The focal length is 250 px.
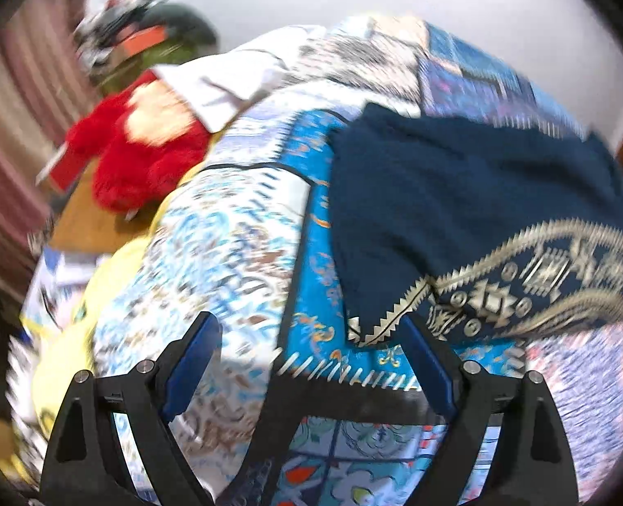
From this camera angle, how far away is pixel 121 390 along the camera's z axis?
5.3cm

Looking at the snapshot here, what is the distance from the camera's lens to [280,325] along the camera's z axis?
131mm

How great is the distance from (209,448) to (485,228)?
23.3 cm

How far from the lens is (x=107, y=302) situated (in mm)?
122

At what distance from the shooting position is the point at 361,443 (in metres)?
0.14

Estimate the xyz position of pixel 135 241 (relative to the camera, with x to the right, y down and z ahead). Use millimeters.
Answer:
(-143, -8, 168)

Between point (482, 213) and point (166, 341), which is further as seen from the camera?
point (482, 213)

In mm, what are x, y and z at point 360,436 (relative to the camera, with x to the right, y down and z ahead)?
(34, 128, 139)

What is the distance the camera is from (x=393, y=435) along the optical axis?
13.8 centimetres

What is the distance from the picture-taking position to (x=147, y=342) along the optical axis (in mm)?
117

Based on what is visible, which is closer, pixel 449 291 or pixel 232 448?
pixel 232 448

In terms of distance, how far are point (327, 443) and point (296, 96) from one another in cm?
38.1

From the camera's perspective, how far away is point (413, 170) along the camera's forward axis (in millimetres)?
186

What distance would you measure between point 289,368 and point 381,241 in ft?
0.34

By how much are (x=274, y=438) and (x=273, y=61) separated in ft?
1.83

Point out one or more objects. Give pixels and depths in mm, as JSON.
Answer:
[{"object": "white cloth", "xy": [225, 86], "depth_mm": 317}, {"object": "navy garment", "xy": [450, 197], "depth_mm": 176}, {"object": "red plush toy", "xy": [140, 156], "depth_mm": 245}, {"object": "patchwork bedspread", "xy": [234, 245], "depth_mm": 148}]

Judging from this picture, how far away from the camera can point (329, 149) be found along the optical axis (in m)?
0.23

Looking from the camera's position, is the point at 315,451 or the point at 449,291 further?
the point at 449,291
